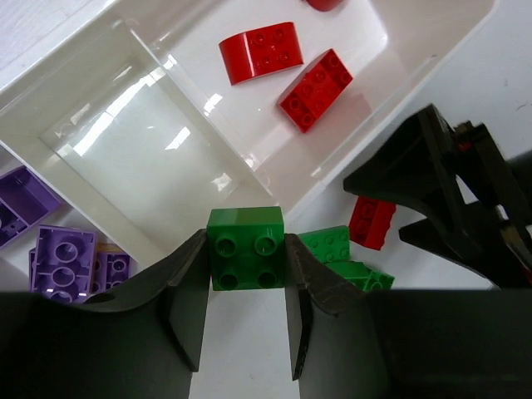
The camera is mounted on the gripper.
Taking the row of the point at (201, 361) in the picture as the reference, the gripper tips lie above it.
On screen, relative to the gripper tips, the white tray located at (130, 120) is higher.
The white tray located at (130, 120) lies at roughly 23.3 centimeters from the camera.
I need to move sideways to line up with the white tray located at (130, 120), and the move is 8.8 centimeters to the left.
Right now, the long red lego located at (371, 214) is 18.1 centimeters from the gripper tips.
